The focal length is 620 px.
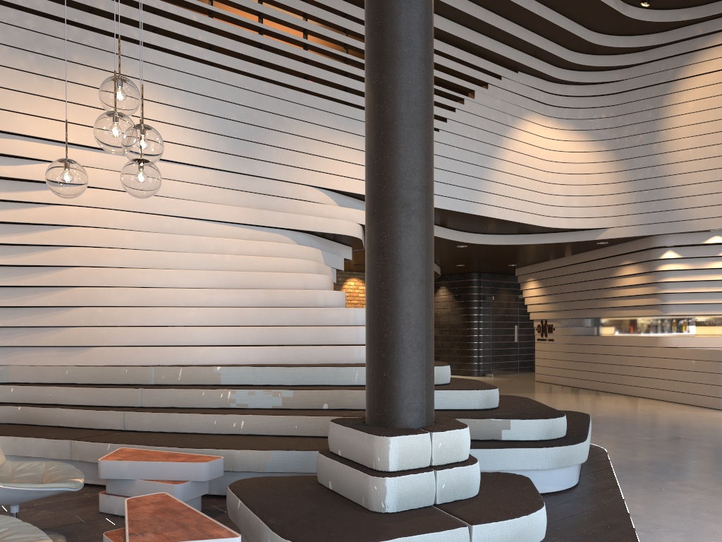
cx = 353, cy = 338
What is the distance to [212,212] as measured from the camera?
20.8 feet

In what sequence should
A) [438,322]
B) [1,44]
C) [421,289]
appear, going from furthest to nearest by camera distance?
[438,322]
[1,44]
[421,289]

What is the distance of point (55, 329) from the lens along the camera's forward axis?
18.5 feet

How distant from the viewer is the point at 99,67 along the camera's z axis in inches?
222

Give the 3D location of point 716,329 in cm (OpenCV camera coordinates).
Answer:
(607, -14, 1040)

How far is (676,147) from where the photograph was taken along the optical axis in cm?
957

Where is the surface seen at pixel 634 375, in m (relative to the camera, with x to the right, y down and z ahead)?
(5.08, 0.68, 11.22)

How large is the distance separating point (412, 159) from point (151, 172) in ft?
4.33

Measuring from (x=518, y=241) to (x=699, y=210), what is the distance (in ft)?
9.11

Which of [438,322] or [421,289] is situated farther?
[438,322]

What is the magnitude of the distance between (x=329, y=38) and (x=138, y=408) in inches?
193

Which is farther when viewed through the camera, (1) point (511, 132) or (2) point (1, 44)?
(1) point (511, 132)

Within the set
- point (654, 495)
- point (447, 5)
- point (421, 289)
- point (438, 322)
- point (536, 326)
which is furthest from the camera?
point (438, 322)

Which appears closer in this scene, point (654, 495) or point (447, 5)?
point (654, 495)

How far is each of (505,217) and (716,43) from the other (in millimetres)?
3956

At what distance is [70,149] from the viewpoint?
5523 mm

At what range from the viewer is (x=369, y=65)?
3304mm

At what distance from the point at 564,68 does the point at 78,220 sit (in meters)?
8.04

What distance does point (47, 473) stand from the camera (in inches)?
147

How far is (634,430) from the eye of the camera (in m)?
7.45

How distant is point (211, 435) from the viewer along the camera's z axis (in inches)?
197

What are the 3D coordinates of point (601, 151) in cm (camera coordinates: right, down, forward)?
(409, -308, 1025)

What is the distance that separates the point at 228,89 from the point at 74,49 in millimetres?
1518
